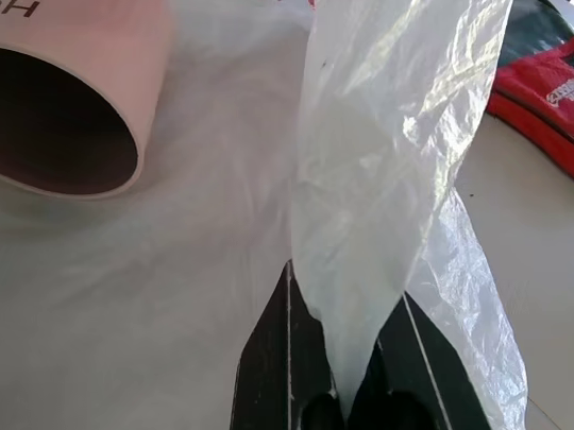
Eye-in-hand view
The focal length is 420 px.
What's the range from the camera to the spot at (113, 230) (centimeters)? Answer in JSON.
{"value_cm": 18.5}
What's the range from the camera to the spot at (115, 222) (centimeters)? Answer in JSON.
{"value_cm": 18.8}
What's the range from the camera to the spot at (118, 237) (centimeters)? Answer in JSON.
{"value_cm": 18.4}
What's the range from the camera to the spot at (384, 230) (centimeters)? Answer in JSON.
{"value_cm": 6.6}
